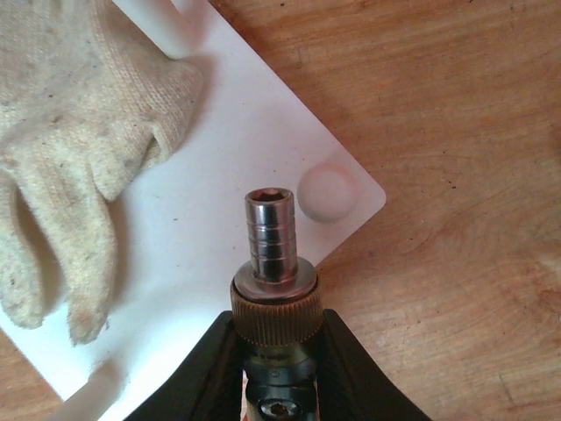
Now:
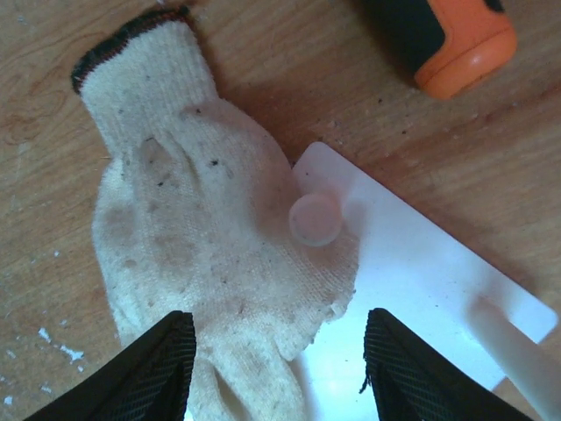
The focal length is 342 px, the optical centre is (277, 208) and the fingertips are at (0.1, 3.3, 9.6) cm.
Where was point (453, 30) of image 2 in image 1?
out of view
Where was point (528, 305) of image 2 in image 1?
[363, 183]
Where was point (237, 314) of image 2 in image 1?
[51, 124]
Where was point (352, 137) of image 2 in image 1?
[232, 1]
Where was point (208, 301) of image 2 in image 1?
[30, 117]
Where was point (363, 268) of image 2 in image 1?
[208, 121]
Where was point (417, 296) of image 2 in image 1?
[257, 158]
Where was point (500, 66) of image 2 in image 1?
out of view
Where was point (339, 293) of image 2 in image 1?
[162, 115]
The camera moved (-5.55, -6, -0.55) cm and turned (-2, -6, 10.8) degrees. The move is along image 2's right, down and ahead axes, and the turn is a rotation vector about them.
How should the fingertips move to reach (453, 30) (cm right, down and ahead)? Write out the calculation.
Match in image 1: out of view, so can't triangulate
Depth: about 10.9 cm
Right of the camera: about 5.7 cm
Down from the camera: about -5.8 cm
From the fingertips = (right, down, depth) - fingertips = (5.7, -5.8, 10.9) - (0.1, 3.3, 9.6) = (5.6, -9.1, 1.3) cm
Between the fingers? no
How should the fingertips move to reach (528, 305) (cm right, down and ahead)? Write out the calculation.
Match in image 1: (363, 183)
Lens distortion: small
Corrected for the turn = (363, 183) rotated by (2, 6, -10.8) degrees = (395, 150)
Disparity in y = 150 - 305 = -155 px
Pixels from centre = 150 - 208 = -58 px
Depth = (focal length * move down - pixels from centre * move ahead) / disparity = (342 * (-6) - (-58) * (-0.55)) / (-155) = (-2052 - 31.9) / (-155) = -2083.9 / (-155) = 13.4 cm
Right of the camera: about 10.0 cm
Down from the camera: about 3.9 cm
From the fingertips = (right, down, depth) - fingertips = (10.0, 3.9, 13.4) - (0.1, 3.3, 9.6) = (9.9, 0.6, 3.8) cm
Between the fingers? no
